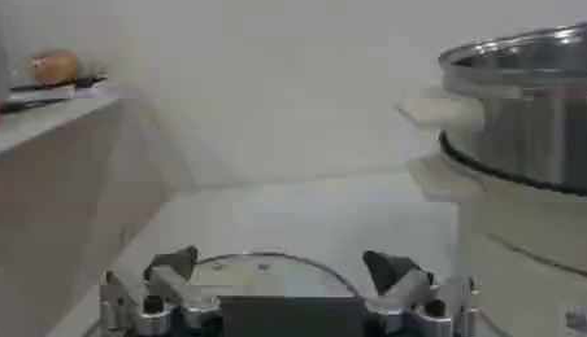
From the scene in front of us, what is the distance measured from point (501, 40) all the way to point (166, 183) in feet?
2.01

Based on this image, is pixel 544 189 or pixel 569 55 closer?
pixel 544 189

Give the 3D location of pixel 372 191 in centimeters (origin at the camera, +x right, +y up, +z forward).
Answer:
(11.9, -3.4, 67.1)

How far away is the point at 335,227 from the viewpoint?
586 mm

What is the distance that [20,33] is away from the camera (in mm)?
750

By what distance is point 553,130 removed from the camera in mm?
262

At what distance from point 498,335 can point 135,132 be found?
0.66 meters

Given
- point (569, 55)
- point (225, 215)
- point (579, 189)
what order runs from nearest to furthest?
point (579, 189)
point (569, 55)
point (225, 215)

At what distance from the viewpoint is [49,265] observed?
3.061 ft

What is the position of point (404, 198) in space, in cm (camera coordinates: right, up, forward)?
(15.8, -4.3, 63.2)

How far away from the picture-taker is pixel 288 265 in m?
0.52

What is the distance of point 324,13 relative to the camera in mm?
673

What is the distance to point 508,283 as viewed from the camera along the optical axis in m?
0.34

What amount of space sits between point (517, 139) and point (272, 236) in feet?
1.19

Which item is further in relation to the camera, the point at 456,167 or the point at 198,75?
the point at 198,75

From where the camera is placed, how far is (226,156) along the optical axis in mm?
781

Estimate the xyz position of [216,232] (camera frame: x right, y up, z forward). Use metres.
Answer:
(-0.113, -0.093, 0.620)

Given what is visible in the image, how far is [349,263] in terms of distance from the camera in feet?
1.65

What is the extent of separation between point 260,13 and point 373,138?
10.97 inches

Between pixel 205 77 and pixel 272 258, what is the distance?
1.178ft

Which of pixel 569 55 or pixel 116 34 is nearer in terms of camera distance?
pixel 569 55

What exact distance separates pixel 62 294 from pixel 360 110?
0.79 metres

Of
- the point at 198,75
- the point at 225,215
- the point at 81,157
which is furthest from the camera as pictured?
the point at 81,157
